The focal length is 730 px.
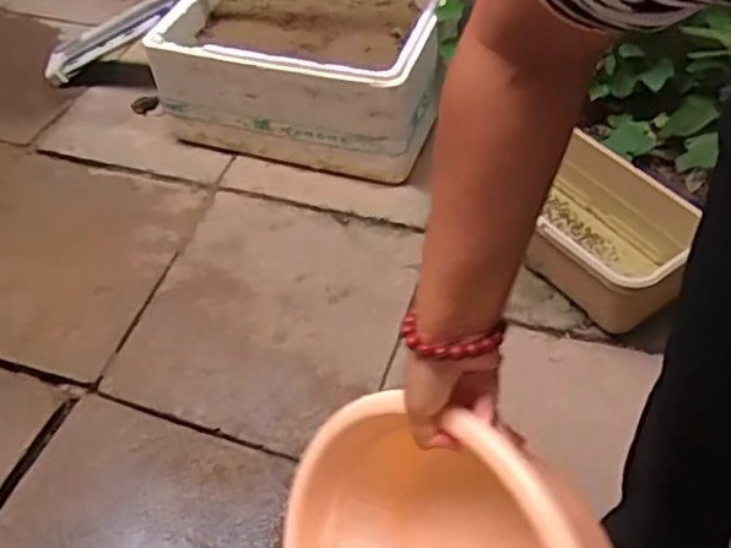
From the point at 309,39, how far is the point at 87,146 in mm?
603

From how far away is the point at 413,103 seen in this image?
1.430 m

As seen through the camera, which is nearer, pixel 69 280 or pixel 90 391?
pixel 90 391

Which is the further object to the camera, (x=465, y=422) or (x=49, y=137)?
(x=49, y=137)

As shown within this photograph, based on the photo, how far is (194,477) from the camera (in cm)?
121.2

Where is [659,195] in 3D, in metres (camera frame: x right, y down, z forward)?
(0.534, -0.143, 1.316)

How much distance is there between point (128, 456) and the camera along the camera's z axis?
124.4 cm

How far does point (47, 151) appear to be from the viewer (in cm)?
175.9

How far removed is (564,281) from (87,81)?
1369 millimetres

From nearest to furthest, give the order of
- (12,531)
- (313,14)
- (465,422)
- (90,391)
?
(465,422) < (12,531) < (90,391) < (313,14)

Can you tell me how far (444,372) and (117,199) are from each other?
1.285m

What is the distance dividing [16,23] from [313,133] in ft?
4.437

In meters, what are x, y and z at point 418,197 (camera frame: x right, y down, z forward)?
(0.111, -0.159, 1.506)

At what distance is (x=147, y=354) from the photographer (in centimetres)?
136.6

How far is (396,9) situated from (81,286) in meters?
0.889

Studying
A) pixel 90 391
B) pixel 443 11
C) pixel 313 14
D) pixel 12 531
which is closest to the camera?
pixel 12 531

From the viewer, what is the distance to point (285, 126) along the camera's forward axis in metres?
1.534

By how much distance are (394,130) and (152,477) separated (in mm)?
771

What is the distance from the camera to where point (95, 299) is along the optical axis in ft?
4.716

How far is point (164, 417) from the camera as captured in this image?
1.287m

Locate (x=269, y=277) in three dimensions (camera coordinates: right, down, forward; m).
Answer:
(-0.190, 0.006, 1.452)

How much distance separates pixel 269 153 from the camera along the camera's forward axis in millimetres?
1616

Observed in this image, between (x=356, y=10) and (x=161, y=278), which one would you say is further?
(x=356, y=10)
